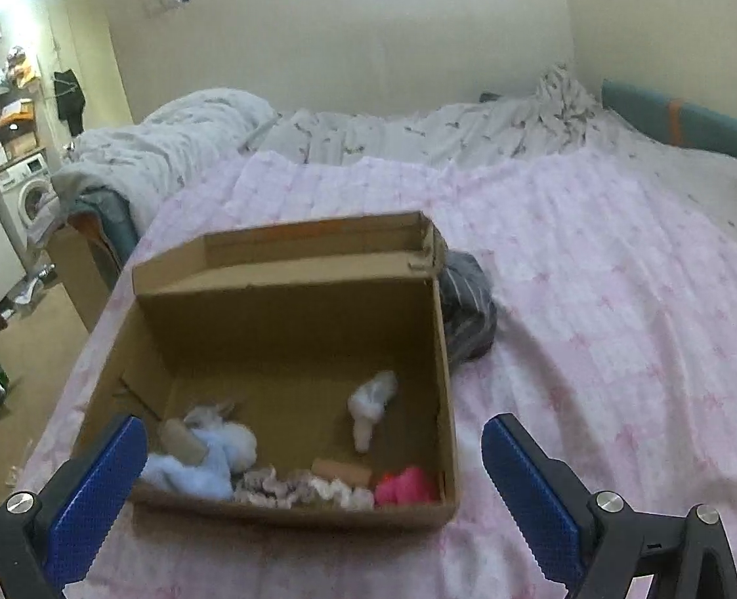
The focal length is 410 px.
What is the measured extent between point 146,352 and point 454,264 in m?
0.34

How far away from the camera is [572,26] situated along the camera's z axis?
4.280ft

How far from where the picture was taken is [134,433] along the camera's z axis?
91 mm

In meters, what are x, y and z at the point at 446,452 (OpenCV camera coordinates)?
(0.053, 0.100, 0.250)

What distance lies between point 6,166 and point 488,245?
300.7cm

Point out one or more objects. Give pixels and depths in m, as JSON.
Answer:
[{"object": "light blue plush toy", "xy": [212, 460], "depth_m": 0.278}, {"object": "bed", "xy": [649, 321], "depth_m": 0.384}, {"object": "frilly fabric strip", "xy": [301, 488], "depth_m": 0.293}, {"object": "open cardboard box", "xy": [294, 333], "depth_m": 0.375}, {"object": "grey duvet", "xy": [164, 155], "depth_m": 0.739}, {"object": "dark striped cloth", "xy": [468, 307], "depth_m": 0.390}]

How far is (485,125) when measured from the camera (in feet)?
4.08

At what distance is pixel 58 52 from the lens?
2.09m

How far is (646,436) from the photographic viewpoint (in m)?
0.28

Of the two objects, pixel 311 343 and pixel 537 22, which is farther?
pixel 537 22

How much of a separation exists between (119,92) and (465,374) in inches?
158.97

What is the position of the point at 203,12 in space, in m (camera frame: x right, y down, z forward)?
(-0.667, -1.258, 1.318)

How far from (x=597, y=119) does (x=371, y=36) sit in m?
0.95

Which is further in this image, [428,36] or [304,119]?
[428,36]

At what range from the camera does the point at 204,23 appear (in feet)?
4.42

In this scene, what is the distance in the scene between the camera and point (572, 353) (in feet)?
1.24

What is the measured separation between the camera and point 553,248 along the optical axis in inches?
21.95

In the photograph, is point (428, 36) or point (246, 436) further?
point (428, 36)
